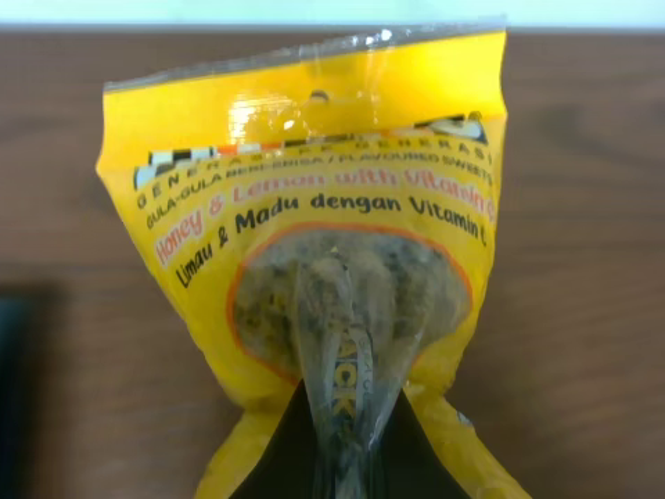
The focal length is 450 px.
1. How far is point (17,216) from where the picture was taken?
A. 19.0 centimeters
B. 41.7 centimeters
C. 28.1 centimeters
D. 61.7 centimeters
A.
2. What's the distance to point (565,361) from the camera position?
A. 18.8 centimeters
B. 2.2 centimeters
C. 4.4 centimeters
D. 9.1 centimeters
A.
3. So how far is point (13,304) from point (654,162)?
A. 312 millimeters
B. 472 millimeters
A.
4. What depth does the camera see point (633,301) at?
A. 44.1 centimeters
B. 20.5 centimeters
B.
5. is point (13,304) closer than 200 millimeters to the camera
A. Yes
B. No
A.
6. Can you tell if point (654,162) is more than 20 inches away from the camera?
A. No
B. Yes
A.
